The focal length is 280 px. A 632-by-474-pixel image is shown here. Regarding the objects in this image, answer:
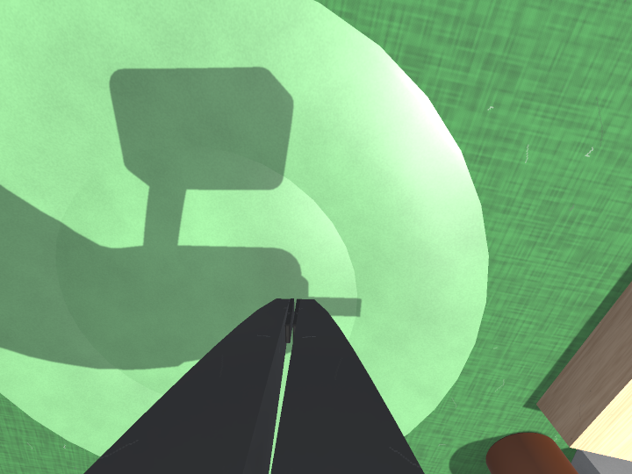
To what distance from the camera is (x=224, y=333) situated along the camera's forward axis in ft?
0.48

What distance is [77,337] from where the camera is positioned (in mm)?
148

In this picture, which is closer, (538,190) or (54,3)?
(54,3)

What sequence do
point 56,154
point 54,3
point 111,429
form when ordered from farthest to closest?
point 111,429 > point 56,154 > point 54,3

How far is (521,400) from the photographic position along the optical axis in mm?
160

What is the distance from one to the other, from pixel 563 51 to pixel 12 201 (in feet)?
0.74

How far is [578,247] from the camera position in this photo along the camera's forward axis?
0.13 m

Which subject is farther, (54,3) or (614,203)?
(614,203)

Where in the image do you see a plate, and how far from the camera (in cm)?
(219,204), 12.0 cm

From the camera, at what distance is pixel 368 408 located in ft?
0.20

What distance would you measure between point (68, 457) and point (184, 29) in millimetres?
278

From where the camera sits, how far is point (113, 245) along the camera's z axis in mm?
129

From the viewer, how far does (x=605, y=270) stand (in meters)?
0.13

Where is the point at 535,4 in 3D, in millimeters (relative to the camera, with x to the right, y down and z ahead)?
(76, -80, 95)

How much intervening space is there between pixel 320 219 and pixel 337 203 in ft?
0.04

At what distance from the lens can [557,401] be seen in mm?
150

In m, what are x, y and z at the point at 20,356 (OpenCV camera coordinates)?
(-0.156, 0.063, 0.145)

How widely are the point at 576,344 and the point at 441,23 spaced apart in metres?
0.17
